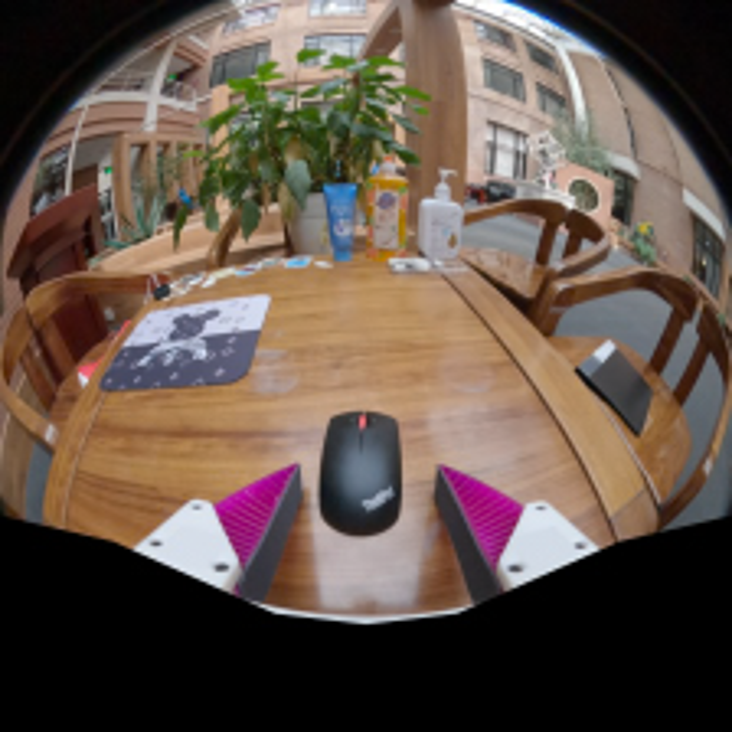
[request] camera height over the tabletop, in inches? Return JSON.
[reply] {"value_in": 7.6}
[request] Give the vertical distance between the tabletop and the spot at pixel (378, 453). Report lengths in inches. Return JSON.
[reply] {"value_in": 1.0}
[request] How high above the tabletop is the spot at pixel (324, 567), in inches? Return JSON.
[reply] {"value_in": 0.0}
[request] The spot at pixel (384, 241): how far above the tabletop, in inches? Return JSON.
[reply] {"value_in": 1.6}
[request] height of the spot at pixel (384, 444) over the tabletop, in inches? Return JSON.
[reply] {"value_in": 1.0}
